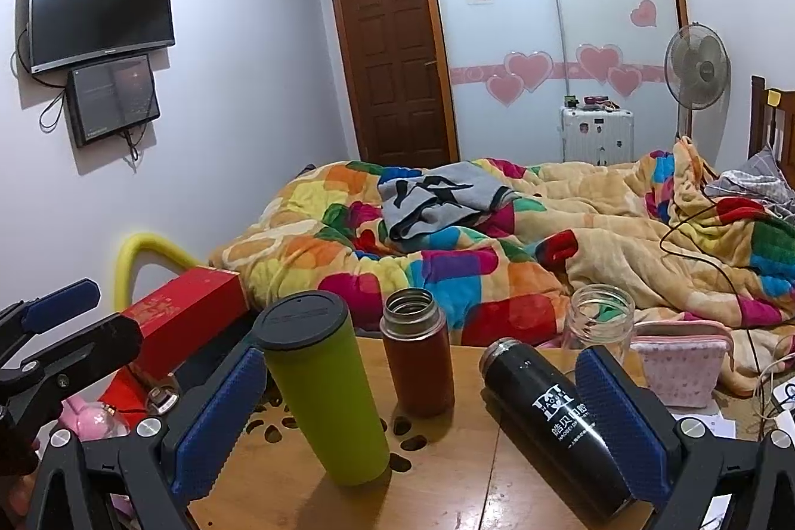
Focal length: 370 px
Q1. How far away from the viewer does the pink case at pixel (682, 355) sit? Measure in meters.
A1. 0.419 meters

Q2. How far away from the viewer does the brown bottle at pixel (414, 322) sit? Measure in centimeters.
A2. 30.3 centimeters

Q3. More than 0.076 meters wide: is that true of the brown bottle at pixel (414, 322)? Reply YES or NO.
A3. NO

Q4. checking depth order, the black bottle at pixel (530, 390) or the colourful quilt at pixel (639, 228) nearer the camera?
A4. the black bottle

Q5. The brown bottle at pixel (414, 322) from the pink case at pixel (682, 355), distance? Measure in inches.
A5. 16.4 inches

